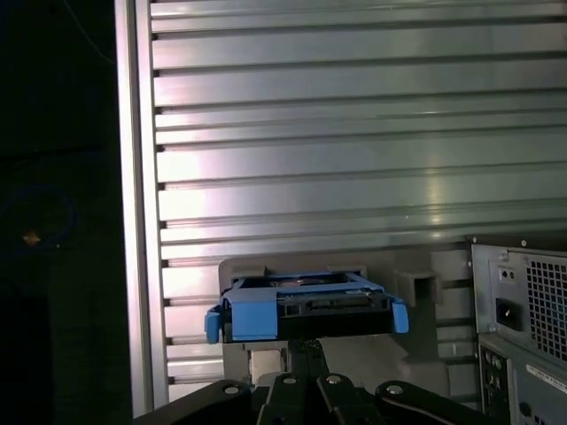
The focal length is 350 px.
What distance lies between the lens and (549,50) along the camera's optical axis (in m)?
0.37

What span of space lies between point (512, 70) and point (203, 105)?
333 mm

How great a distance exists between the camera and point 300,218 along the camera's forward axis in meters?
0.36

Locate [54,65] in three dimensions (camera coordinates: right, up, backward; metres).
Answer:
(-0.774, 0.512, -1.170)

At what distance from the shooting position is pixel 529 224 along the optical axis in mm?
368

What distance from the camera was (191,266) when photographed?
0.36 m

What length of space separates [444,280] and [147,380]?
0.32 metres

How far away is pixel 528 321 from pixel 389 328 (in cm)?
17.5

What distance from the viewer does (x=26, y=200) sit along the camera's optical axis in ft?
3.75

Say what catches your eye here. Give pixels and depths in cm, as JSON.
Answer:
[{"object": "disk", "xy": [306, 311], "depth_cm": 20.7}]

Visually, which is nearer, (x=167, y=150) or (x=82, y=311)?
(x=167, y=150)

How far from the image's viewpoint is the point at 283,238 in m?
0.36

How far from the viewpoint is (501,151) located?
37.0 centimetres

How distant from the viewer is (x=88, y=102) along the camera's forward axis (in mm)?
1160

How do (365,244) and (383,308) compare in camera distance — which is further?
(365,244)

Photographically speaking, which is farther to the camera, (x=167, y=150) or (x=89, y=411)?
(x=89, y=411)

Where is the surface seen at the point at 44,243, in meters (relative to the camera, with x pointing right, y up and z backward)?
(-0.784, -0.090, -1.138)

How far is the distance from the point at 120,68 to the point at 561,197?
1.594ft
